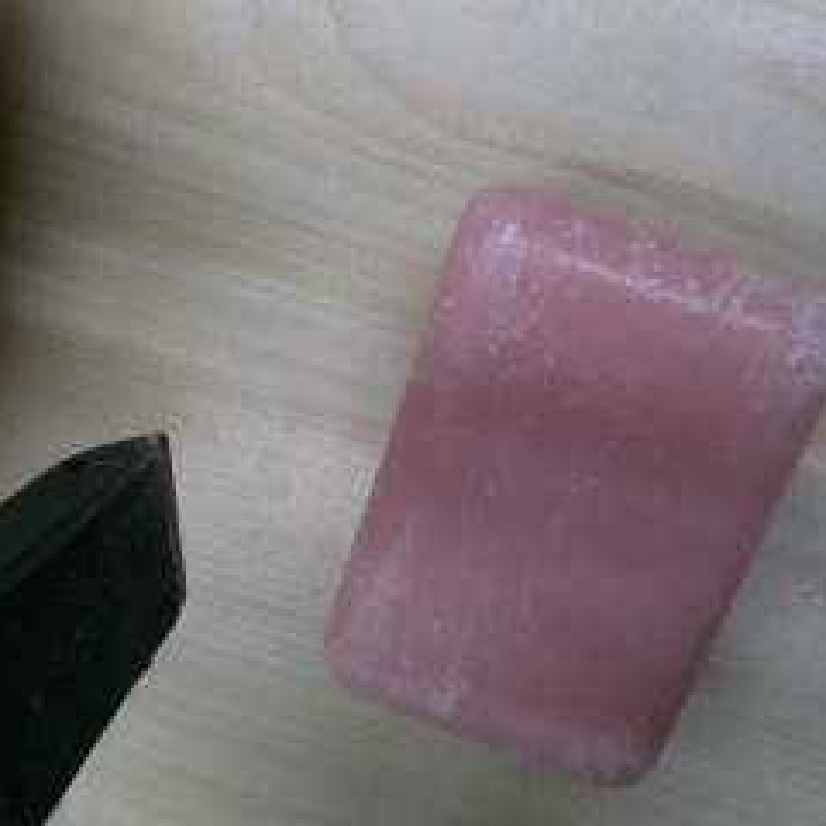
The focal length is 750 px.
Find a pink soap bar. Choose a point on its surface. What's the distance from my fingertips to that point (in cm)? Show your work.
Where the fingertips would meet: pixel (532, 456), depth ≈ 11.2 cm
Pink soap bar: pixel (628, 366), depth ≈ 9.5 cm
Forward = object depth - fingertip depth = 9.5 - 11.2 = -1.7 cm
Right of the fingertips ≈ 1.1 cm
Down from the fingertips ≈ -1.2 cm
Distance = sqrt(forward^2 + right^2 + down^2) = sqrt((-1.7)^2 + 1.1^2 + (-1.2)^2) = 2.4 cm
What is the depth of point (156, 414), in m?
0.138
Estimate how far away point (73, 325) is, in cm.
13.6
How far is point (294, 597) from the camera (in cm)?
14.1
